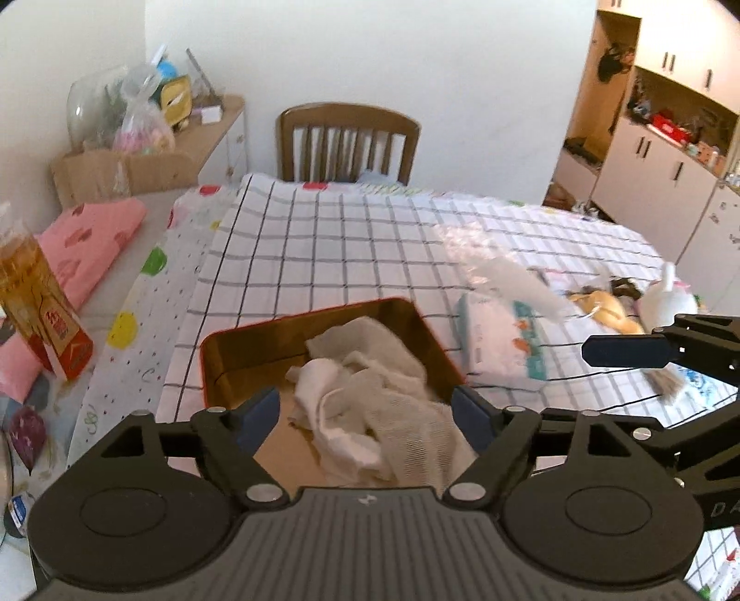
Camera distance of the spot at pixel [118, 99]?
Around 45.8 centimeters
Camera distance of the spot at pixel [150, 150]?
Around 54.2 centimeters
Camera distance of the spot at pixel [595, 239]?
Around 57.6 centimeters
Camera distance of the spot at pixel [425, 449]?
Around 20.7 centimeters
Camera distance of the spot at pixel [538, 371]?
Around 30.8 centimeters
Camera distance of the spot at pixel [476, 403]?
Around 12.5 centimeters
